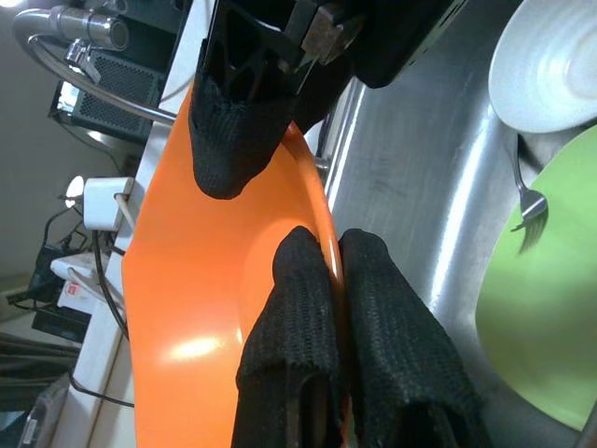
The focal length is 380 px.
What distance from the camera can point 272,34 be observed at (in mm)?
73

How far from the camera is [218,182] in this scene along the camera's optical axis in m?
0.117

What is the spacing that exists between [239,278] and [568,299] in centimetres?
24.6

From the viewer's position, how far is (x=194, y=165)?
0.122 metres

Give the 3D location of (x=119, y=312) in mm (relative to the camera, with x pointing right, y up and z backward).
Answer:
(-218, -100, -451)

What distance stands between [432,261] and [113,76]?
20.25 inches

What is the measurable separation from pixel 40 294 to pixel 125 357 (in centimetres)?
15.3

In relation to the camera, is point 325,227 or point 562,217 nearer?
point 325,227

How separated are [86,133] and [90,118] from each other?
109 millimetres

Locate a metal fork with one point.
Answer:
(530,209)

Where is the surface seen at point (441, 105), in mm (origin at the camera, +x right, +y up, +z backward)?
(172, 152, -457)

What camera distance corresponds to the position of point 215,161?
10.9 centimetres

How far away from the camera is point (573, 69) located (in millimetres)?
336

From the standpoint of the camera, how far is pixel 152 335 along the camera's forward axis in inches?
9.22

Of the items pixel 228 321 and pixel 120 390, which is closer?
pixel 228 321

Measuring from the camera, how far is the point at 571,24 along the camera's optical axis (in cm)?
33.3

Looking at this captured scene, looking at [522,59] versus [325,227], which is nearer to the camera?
[325,227]

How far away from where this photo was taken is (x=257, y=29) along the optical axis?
7.4 centimetres
